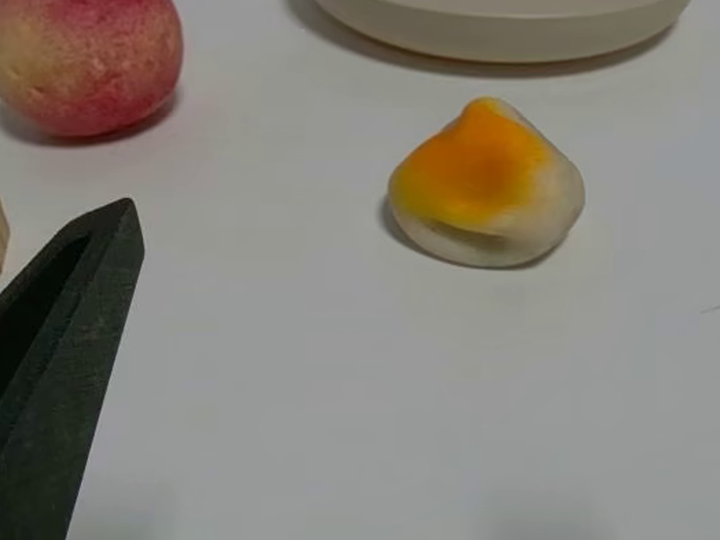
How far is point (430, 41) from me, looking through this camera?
From the lens, point (430, 41) is about 0.401 m away.

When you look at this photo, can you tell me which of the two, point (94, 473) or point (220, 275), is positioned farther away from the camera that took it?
Of point (94, 473) and point (220, 275), the camera is farther from point (220, 275).

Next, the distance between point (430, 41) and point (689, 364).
A string stretched from point (430, 41) to point (689, 364) would measure 0.200 m.

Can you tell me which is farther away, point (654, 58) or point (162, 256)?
Between point (654, 58) and point (162, 256), the greater distance from the camera belongs to point (654, 58).

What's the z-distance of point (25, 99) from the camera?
Seen from the camera, point (25, 99) lies at a depth of 0.337 m.

